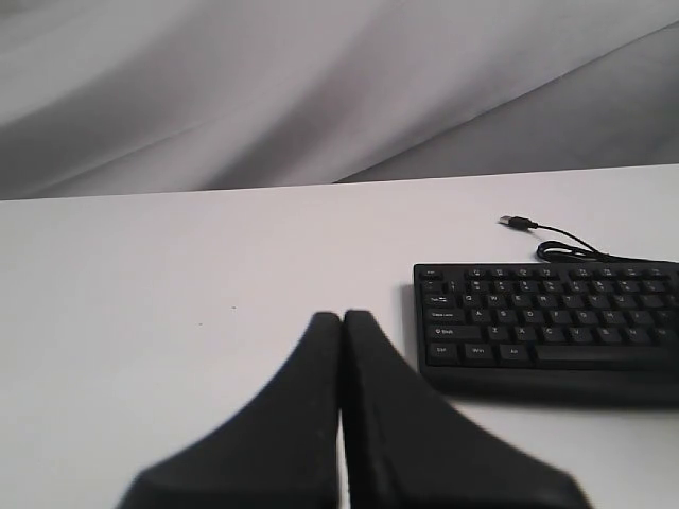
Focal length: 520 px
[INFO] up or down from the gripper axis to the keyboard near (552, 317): down
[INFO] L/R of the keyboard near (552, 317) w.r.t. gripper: right
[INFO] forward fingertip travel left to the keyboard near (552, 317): 23.0 centimeters
